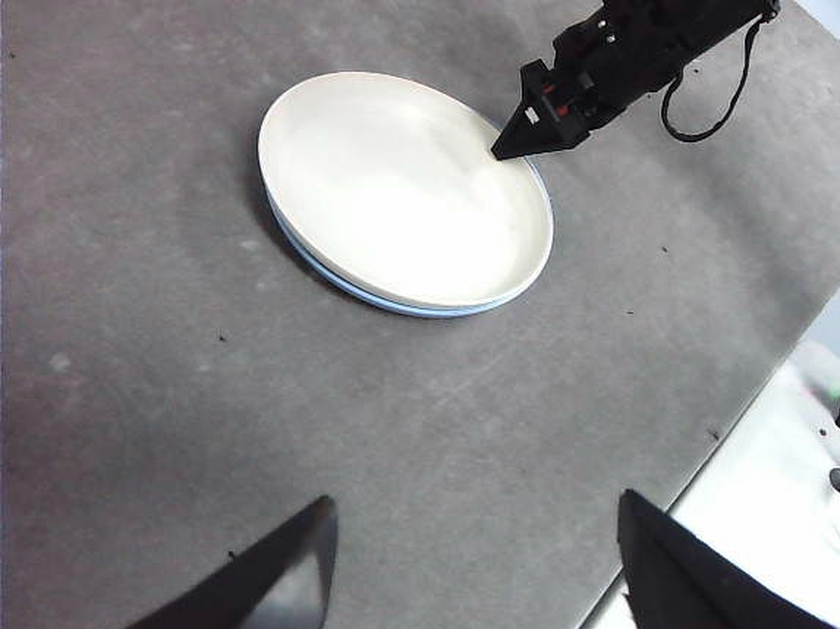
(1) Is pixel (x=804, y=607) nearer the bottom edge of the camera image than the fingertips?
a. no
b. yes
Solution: b.
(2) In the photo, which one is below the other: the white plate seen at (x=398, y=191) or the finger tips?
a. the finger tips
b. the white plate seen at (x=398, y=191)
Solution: a.
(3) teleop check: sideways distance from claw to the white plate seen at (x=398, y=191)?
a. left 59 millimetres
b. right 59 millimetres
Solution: a.
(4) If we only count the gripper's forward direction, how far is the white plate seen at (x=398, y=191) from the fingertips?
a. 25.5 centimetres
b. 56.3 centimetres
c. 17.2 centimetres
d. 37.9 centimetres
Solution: d.
